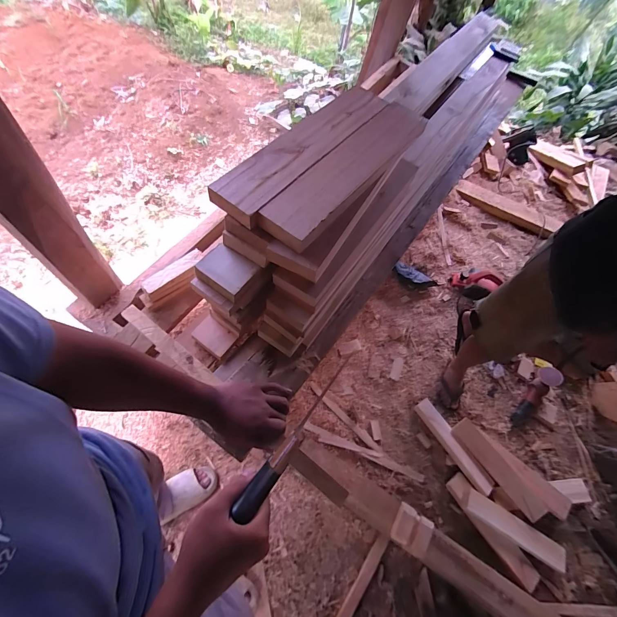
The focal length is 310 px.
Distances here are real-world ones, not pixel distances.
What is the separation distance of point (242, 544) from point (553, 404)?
1.60 meters

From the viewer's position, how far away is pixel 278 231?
0.43 metres

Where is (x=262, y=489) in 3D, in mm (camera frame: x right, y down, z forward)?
(-58, 229, 395)

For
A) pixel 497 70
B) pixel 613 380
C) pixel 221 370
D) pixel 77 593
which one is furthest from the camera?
pixel 613 380

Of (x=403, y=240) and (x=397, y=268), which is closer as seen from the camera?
(x=403, y=240)

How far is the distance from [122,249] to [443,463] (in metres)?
2.16

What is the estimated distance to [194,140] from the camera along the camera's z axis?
249.5cm

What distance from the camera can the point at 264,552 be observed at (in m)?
0.37

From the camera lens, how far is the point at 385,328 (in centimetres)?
149.5

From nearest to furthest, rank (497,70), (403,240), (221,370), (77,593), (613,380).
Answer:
(77,593) → (221,370) → (403,240) → (497,70) → (613,380)

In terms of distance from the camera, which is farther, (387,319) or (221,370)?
(387,319)

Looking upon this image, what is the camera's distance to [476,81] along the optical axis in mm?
954

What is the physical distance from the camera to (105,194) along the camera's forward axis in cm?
211.0

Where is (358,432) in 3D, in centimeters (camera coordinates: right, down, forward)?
(20.8, 51.1, 129.4)

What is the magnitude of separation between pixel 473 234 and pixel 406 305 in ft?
2.10

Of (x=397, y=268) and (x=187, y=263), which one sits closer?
(x=187, y=263)

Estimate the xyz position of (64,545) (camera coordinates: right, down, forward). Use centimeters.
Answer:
(-19.9, 19.4, 25.6)

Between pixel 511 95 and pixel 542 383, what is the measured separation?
1.24 meters

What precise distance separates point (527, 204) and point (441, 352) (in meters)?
1.14

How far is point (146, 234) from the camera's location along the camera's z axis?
7.129ft

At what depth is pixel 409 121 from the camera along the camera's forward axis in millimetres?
562

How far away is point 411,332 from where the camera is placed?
4.923 ft

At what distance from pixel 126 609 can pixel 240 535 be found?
17.0 cm
